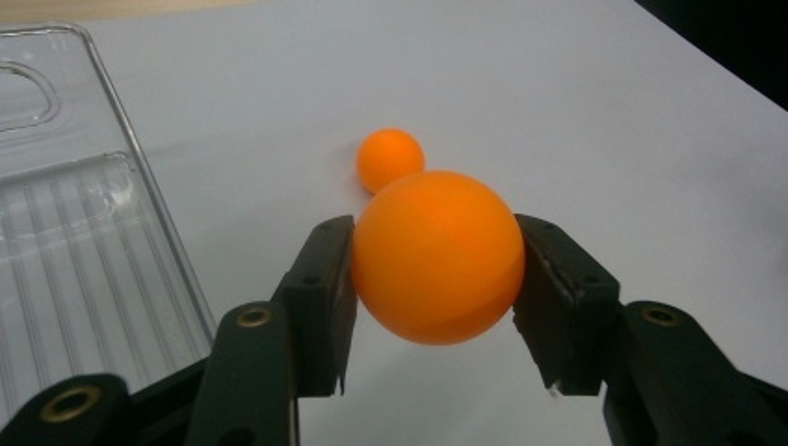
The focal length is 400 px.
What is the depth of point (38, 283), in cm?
17.5
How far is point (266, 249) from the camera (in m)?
0.209
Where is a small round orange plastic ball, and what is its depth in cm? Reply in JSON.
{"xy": [389, 157], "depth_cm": 21.9}
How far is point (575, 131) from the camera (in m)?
0.328
